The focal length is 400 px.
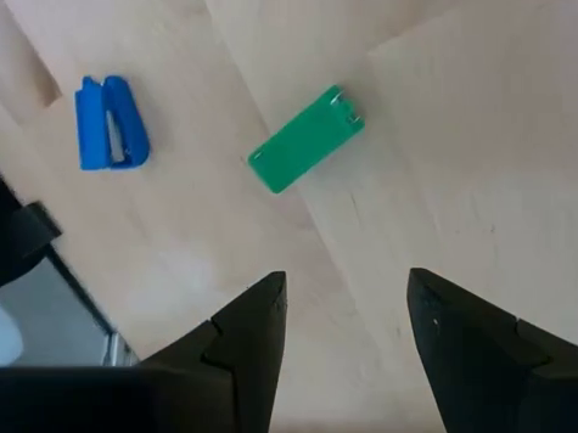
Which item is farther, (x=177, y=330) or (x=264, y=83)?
(x=177, y=330)

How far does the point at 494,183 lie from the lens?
13.1 cm

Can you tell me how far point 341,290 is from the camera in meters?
0.18

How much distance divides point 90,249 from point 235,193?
124 millimetres

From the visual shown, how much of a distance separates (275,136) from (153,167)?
0.09 m

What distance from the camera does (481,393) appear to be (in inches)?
2.68

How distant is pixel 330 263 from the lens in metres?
0.18

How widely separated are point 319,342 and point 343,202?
0.08 m

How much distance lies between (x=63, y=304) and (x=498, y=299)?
0.28 meters

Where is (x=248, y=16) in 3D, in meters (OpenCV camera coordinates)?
(-0.014, -0.071, 0.141)

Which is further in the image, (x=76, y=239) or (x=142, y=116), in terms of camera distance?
(x=76, y=239)

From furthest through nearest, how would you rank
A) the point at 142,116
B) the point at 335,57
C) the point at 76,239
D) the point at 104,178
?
the point at 76,239
the point at 104,178
the point at 142,116
the point at 335,57

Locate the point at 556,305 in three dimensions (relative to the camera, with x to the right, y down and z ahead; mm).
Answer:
(100, 33, 141)

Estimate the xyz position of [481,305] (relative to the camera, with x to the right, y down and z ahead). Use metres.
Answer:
(0.040, 0.018, 0.079)

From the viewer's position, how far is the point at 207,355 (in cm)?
6.1

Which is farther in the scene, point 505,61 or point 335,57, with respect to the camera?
point 335,57

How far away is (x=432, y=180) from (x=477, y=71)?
1.54 inches

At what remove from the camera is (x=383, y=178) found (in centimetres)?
14.7

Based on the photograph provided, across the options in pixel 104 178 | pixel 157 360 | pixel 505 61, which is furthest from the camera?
pixel 104 178

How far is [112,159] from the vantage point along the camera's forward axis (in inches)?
6.80

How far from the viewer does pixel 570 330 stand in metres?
0.14

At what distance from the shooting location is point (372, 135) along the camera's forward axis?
0.14 meters

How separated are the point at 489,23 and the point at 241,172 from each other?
0.11 metres
